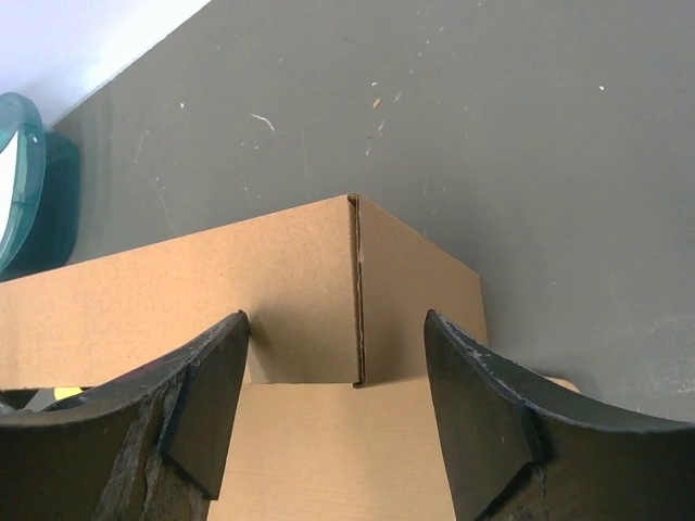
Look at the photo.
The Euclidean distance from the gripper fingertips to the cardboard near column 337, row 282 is 21 mm.
